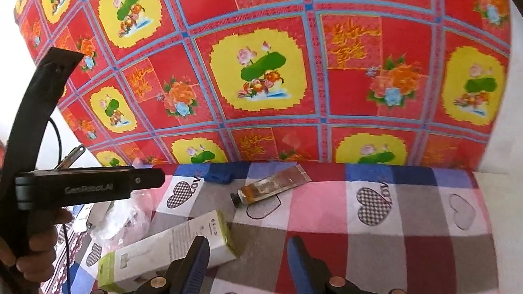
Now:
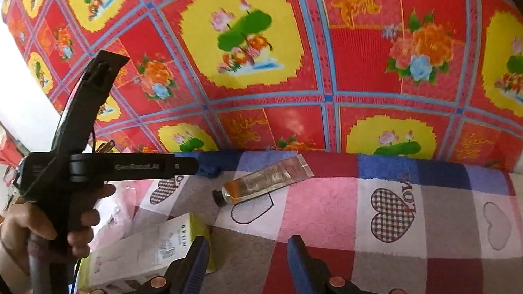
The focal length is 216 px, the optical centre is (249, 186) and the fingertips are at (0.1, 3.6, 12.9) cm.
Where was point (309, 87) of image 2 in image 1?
[309, 112]
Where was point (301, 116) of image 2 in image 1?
[301, 134]
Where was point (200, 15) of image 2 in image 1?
[229, 50]
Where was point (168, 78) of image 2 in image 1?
[191, 98]
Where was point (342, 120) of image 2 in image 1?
[332, 137]
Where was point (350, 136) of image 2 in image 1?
[338, 149]
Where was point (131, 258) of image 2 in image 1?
[163, 251]
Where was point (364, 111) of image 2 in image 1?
[349, 130]
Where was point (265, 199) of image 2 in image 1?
[274, 199]
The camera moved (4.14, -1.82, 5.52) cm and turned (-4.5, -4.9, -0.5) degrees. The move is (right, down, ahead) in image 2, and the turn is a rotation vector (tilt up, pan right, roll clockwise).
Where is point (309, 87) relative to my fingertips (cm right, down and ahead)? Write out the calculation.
Same point in image 1: (309, 112)
Lens distortion: large, but it has little effect on this depth
Without the rotation = (309, 112) rotated by (4.5, 4.9, 0.5) degrees = (332, 91)
Parallax in x = 332 - 309 = 23 px
Pixels from centre = 332 - 249 = 83 px
Depth = (focal length · move right - pixels from centre · move ahead) / parallax = (216 · 4.14 - 83 · 5.52) / 23 = (894.24 - 458.16) / 23 = 436.08 / 23 = 19.0 cm
Right of the camera ≈ 5.9 cm
Down from the camera ≈ -9.7 cm
From the fingertips = (right, down, depth) - fingertips = (5.9, -9.7, 19.0) - (0.1, 3.6, 12.9) = (5.8, -13.3, 6.1) cm
Between the fingers? no
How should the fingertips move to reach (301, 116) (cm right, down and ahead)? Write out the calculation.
Same point in image 1: (301, 134)
Lens distortion: small
Without the rotation = (301, 134) rotated by (4.5, 4.9, 0.5) degrees = (323, 115)
Parallax in x = 323 - 301 = 22 px
Pixels from centre = 323 - 249 = 74 px
Depth = (focal length · move right - pixels from centre · move ahead) / parallax = (216 · 4.14 - 74 · 5.52) / 22 = (894.24 - 408.48) / 22 = 485.76 / 22 = 22.1 cm
Right of the camera ≈ 5.7 cm
Down from the camera ≈ -7.6 cm
From the fingertips = (right, down, depth) - fingertips = (5.7, -7.6, 22.1) - (0.1, 3.6, 12.9) = (5.6, -11.2, 9.2) cm
Between the fingers? no
